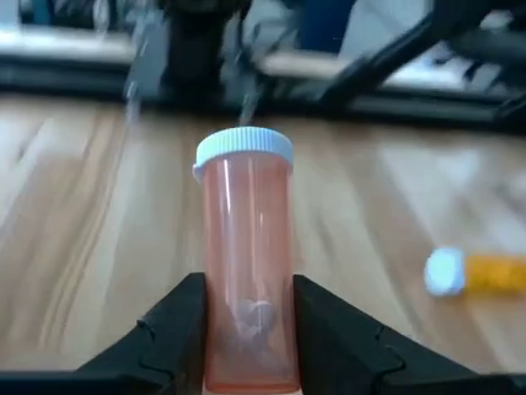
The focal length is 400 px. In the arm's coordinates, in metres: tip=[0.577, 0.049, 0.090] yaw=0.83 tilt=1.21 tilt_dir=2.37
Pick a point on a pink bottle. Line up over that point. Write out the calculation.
Pink bottle: pixel (245, 266)
Where the gripper would land: (254, 294)
Error right in the picture ≈ -0.004 m
Error up in the picture ≈ -0.004 m
Picture right, in the arm's axes = (cos(yaw), sin(yaw)) = (cos(0.83), sin(0.83)) = (0.675, 0.738)
Picture up, in the arm's axes = (-sin(yaw), cos(yaw)) = (-0.738, 0.675)
Move = error right × picture right + error up × picture up = -0.004 × (0.675, 0.738) + (-0.004) × (-0.738, 0.675) = (0.000, -0.006) m
Goal = tip + move = (0.577, 0.049) + (0.000, -0.006) = (0.577, 0.043) m
Length of the move = √(0.000² + (-0.006)²) = 0.006 m
Lined up to begin with (within 0.02 m)? 0.006 < 0.02, so yes
